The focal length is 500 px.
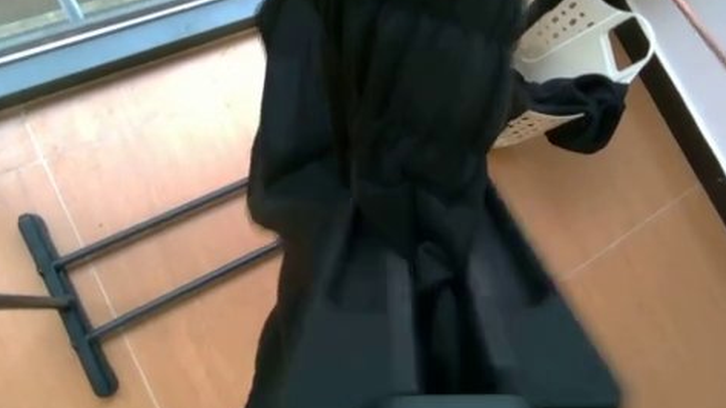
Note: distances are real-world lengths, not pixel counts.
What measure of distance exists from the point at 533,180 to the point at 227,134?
85.3cm

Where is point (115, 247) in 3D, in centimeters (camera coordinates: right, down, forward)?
(-51.5, 9.0, 106.9)

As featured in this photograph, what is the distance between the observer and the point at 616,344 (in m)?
1.38

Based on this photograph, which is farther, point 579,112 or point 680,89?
point 680,89

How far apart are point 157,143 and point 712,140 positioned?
1.62m

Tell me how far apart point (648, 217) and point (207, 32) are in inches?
54.35

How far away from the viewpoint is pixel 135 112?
1.14 meters

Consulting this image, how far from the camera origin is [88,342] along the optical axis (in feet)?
3.29

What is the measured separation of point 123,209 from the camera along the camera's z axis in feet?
3.56

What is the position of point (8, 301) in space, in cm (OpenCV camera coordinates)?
(-49.0, 13.5, 71.3)

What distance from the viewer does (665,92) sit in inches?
62.67

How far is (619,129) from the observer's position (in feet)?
5.16

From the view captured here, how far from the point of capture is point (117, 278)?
3.471 ft

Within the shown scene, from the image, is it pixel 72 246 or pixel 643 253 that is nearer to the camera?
pixel 72 246

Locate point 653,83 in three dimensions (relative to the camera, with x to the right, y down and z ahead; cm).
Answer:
(98.2, -40.7, 161.8)

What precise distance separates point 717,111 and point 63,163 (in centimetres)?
178.2

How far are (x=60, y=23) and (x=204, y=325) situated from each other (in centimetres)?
71.2

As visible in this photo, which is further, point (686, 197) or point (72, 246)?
point (686, 197)

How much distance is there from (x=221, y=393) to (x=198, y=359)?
3.35 inches

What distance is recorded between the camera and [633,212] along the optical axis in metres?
1.51

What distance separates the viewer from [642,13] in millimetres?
1553
